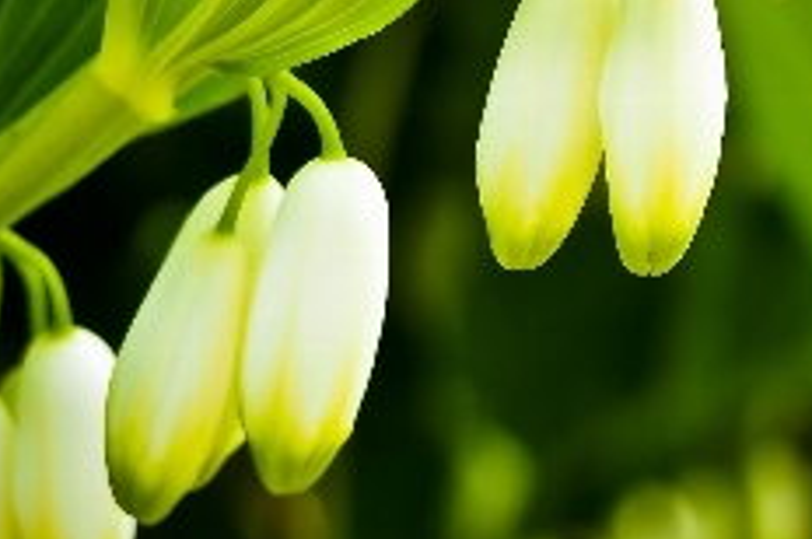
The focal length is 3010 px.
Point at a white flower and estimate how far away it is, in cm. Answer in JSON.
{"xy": [187, 358], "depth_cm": 17.0}
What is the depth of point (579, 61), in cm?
16.9
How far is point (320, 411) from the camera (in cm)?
16.7
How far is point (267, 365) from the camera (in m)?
0.167
